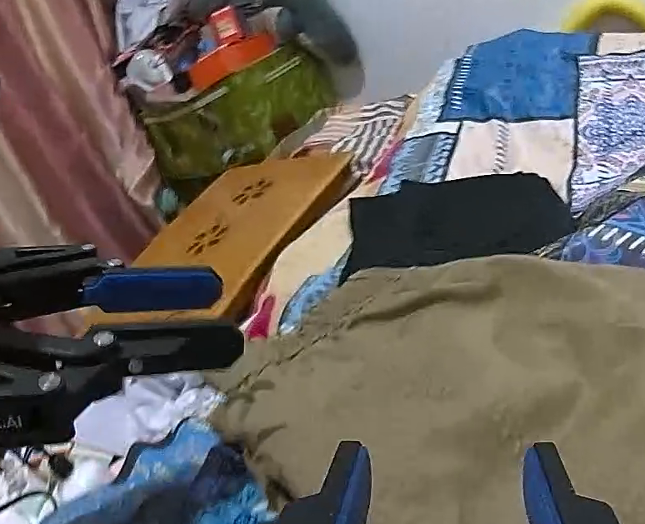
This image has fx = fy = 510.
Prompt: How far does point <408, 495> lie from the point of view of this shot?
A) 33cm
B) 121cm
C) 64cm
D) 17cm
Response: D

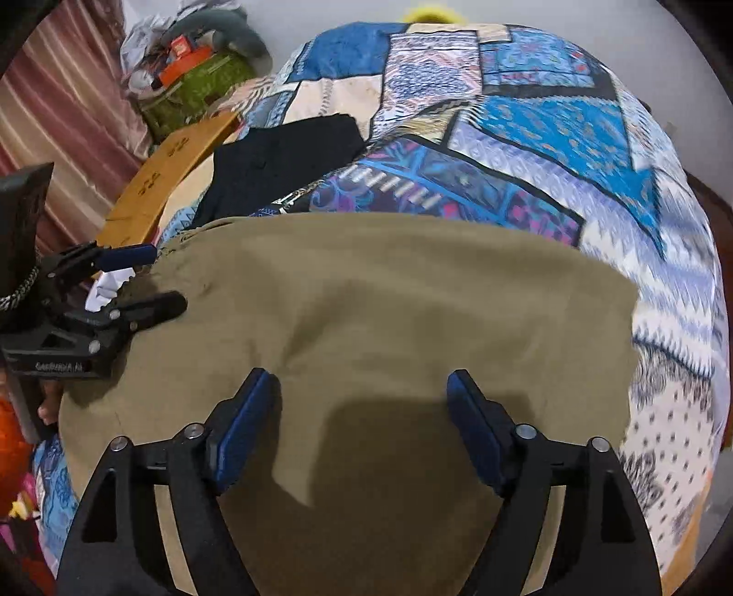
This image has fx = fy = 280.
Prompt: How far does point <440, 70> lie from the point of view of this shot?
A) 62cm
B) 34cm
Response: B

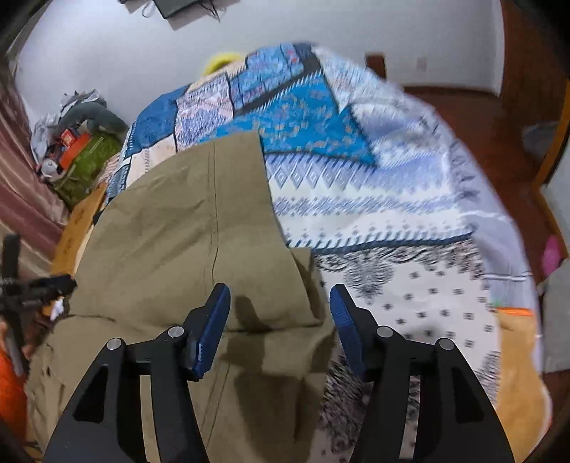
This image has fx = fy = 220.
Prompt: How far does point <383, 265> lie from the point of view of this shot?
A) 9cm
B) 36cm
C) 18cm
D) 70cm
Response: C

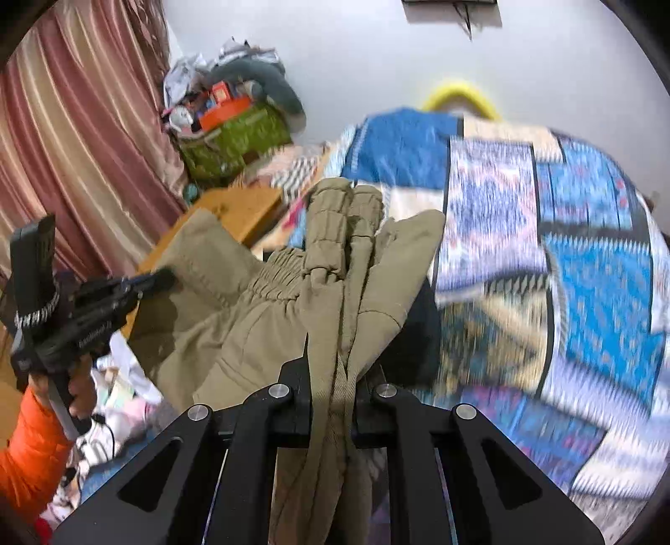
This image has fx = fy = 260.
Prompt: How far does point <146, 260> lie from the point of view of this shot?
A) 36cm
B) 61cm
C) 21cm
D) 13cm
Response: B

